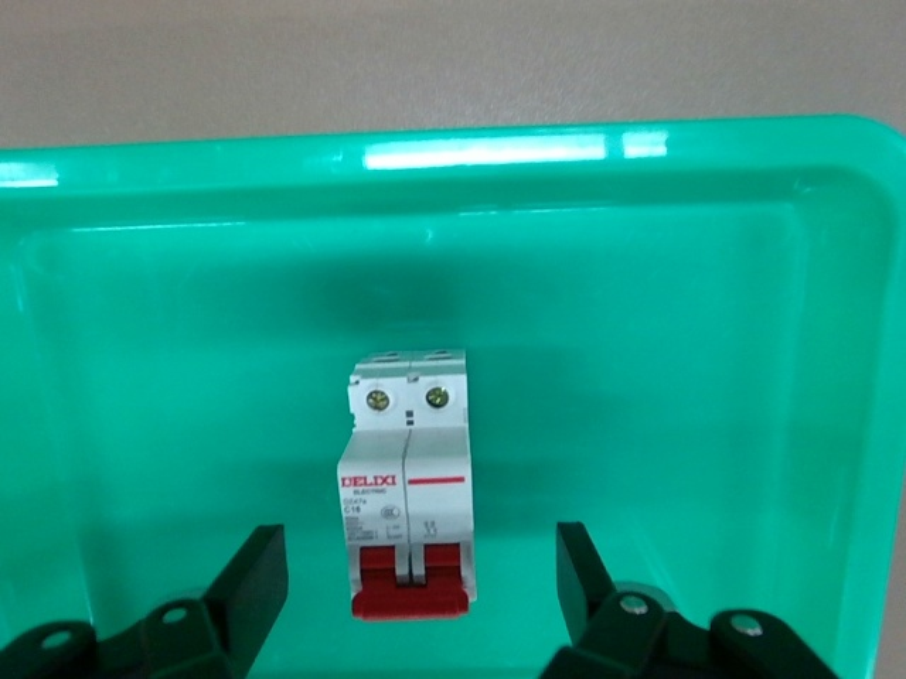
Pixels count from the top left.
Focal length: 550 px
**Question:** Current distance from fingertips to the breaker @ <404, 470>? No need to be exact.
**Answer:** The breaker @ <404, 470> is 3 cm away.

